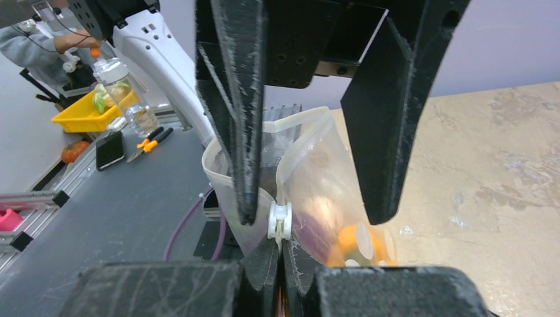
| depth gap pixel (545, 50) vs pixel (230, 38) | 18 inches |
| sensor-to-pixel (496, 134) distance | 19 inches |
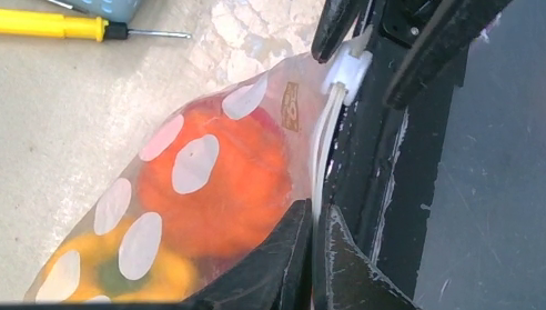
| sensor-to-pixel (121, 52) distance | 16 inches |
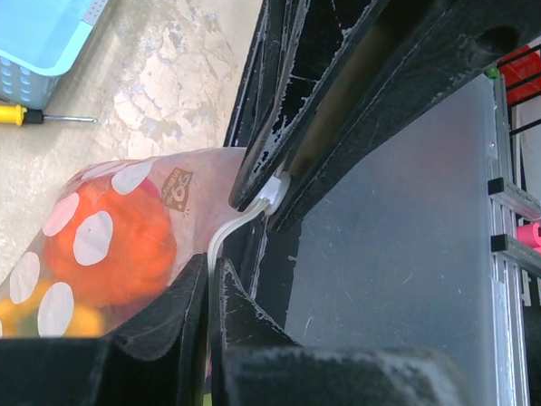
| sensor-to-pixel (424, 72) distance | 3 inches |
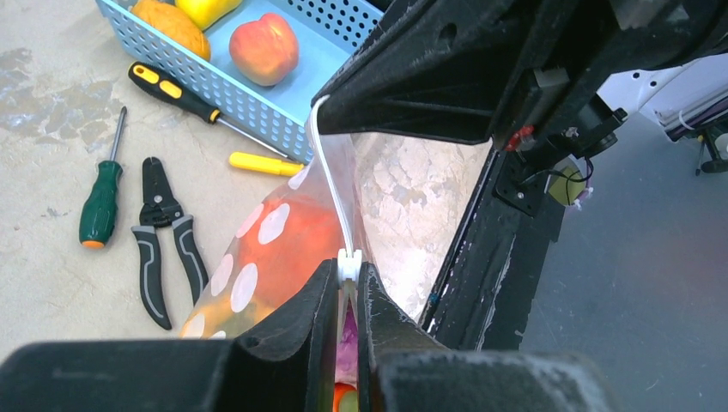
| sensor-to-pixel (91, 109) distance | 15 inches |
